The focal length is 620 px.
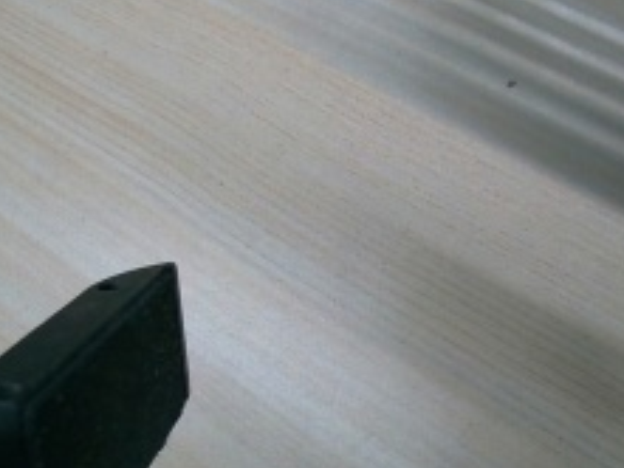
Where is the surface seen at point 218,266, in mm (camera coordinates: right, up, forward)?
(-23, -8, 163)

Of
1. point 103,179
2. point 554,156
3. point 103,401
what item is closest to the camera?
point 103,401

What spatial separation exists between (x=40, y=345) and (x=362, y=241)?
88mm

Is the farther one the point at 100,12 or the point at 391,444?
the point at 100,12

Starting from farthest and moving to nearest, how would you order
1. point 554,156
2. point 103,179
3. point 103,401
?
point 103,179, point 554,156, point 103,401

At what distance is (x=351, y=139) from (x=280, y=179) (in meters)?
0.02

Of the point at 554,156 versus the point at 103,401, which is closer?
the point at 103,401

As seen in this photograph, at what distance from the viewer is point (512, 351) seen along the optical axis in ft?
0.43

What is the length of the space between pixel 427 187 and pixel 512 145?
0.072ft

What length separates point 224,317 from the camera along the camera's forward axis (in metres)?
0.16

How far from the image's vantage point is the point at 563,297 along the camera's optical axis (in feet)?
0.43

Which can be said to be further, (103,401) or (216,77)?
(216,77)

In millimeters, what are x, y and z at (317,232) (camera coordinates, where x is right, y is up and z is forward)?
(2, 0, 154)

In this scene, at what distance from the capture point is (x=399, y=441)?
14.0 cm

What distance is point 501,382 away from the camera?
13.3 cm

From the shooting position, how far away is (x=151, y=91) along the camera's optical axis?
0.18 m

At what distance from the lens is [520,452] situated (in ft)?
0.42

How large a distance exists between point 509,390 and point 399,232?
4.4 cm

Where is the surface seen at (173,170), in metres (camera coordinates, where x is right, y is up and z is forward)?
(-0.036, 0.017, 0.171)

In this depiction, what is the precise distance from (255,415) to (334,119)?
7.6 cm

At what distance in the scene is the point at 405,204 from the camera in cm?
14.6

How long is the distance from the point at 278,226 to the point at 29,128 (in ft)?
0.28

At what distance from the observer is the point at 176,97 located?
0.17 m
